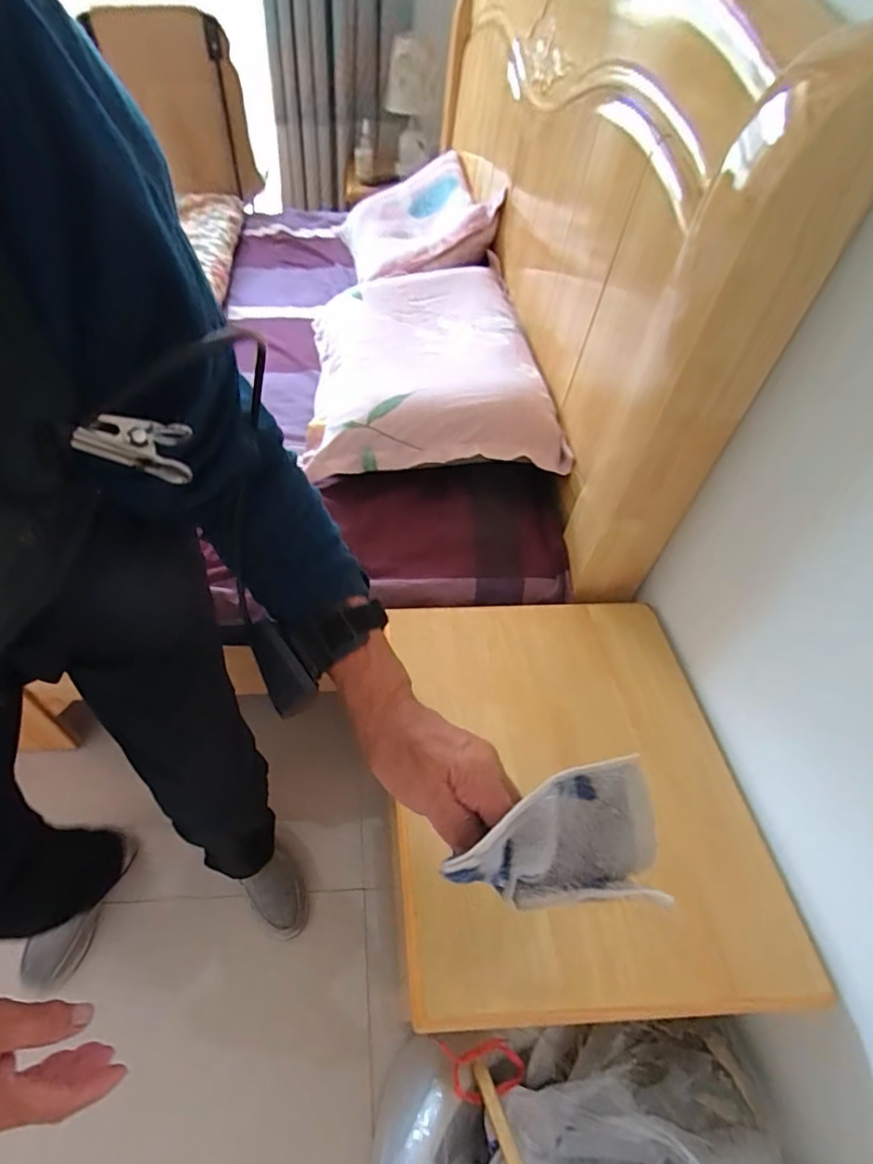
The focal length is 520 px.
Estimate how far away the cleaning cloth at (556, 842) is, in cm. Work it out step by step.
Edge pixels: (443, 863), (654, 861)
Actual span: about 13.5 cm
Span in the image = sqrt((654 - 443)^2 + (863 - 861)^2) = 211 px
Distance = focal length * actual span / span in the image = 520 * 13.5 / 211 = 33.3 cm
